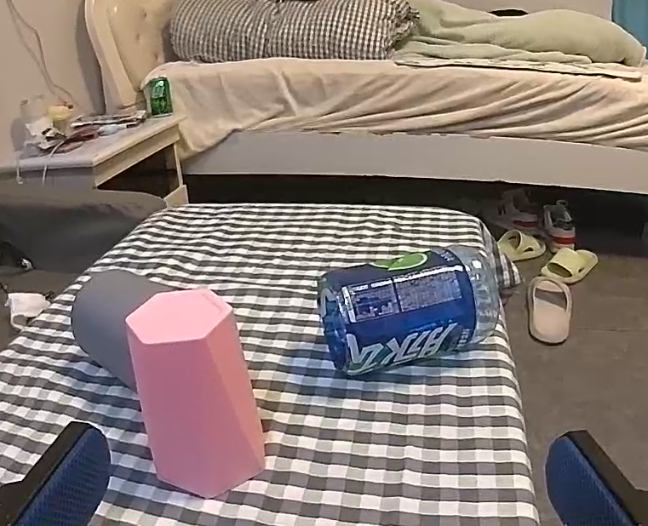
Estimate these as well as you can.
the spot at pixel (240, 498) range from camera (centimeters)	25.5
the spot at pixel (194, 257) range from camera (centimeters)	52.0
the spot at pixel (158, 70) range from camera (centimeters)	162.5
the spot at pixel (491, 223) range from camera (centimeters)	175.8
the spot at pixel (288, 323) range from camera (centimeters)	40.7
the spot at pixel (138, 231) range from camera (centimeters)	58.7
